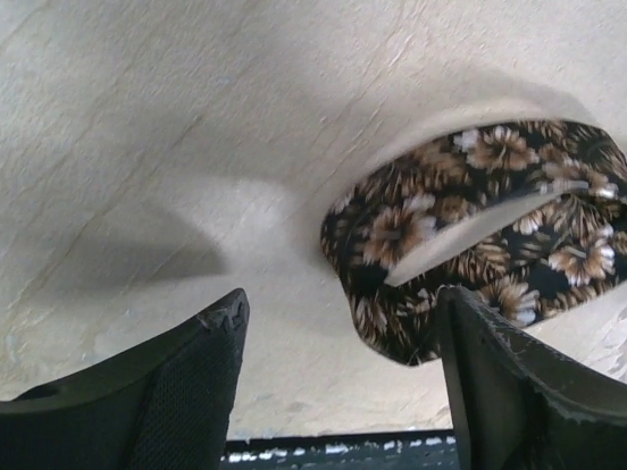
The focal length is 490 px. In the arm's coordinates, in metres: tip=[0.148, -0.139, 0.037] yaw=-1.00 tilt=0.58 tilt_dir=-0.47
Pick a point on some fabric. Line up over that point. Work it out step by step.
Fabric: at (579, 245)
Spot straight below the gripper: (336, 278)
Offset right in the image ≈ 0.086 m
Offset up in the image ≈ -0.002 m
Image right, in the arm's axes = (cos(yaw), sin(yaw)) = (cos(-1.00), sin(-1.00)) = (0.540, -0.841)
Image up, in the arm's axes = (-sin(yaw), cos(yaw)) = (0.841, 0.540)
Move = offset right × image right + offset up × image up = 0.086 × (0.540, -0.841) + (-0.002) × (0.841, 0.540) = (0.045, -0.073) m
Goal = tip + move = (0.148, -0.139) + (0.045, -0.073) = (0.193, -0.212) m
Distance to move = √(0.045² + (-0.073)²) = 0.086 m
Lined up before the move (within 0.02 m)? 0.086 ≥ 0.02, so no
